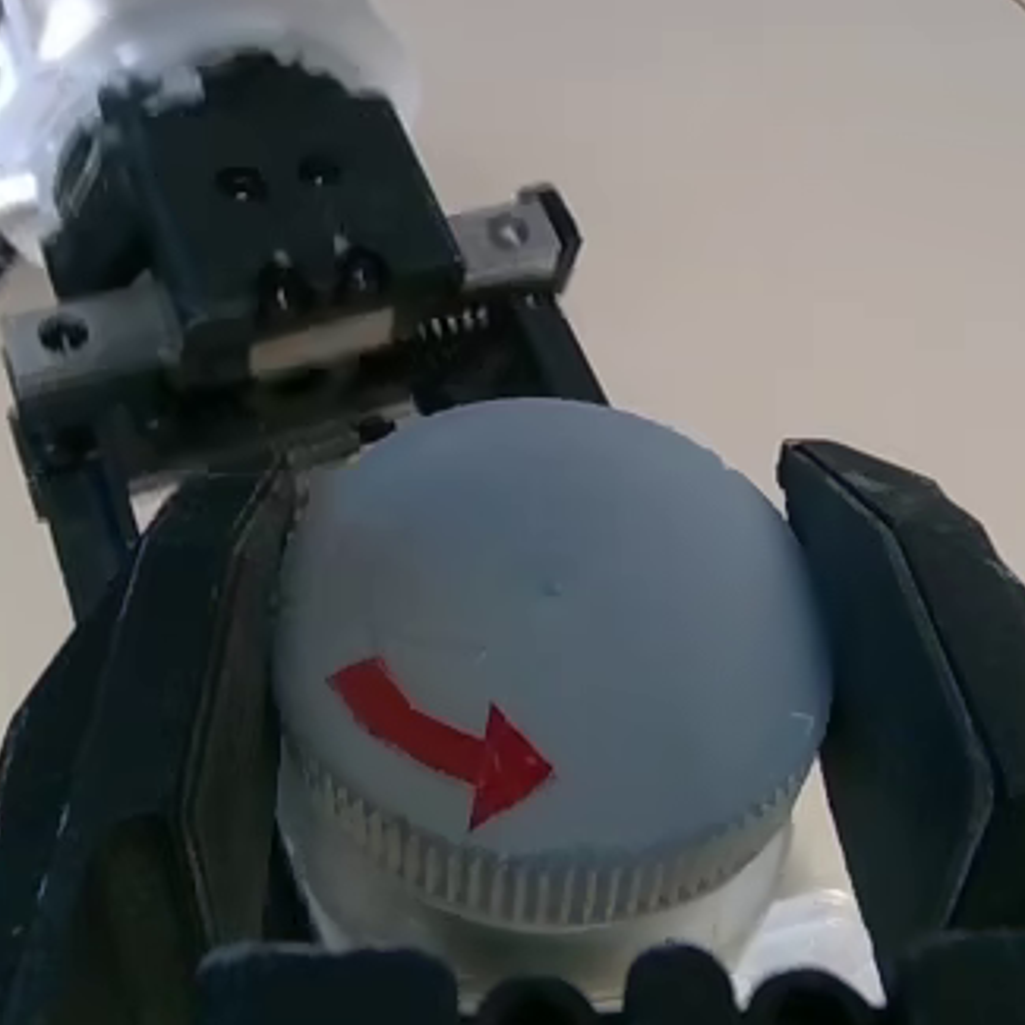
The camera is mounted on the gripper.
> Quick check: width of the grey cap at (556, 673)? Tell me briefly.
About 4.8 centimetres.
